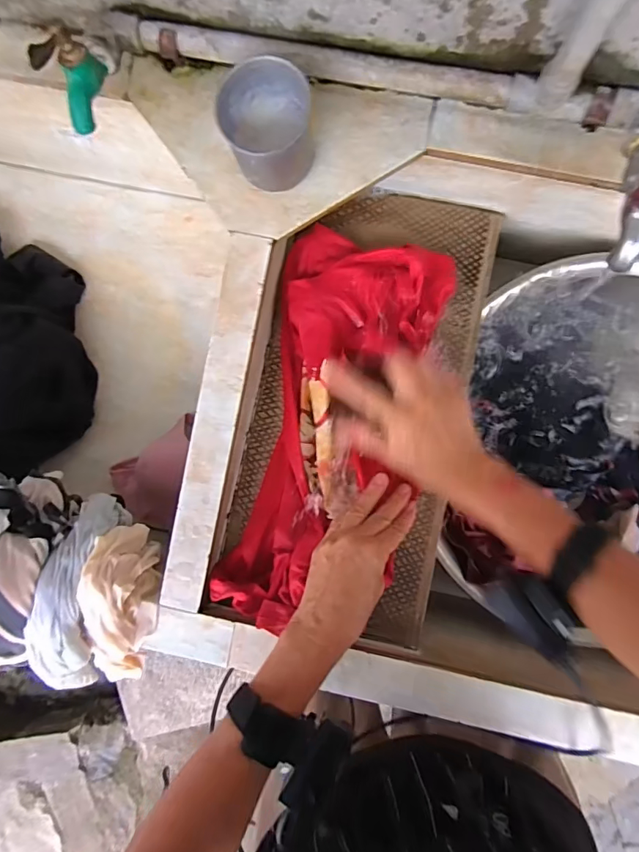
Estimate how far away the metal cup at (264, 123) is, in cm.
38.9
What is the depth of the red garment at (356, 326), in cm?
46.1
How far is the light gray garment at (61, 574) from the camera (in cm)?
45.1
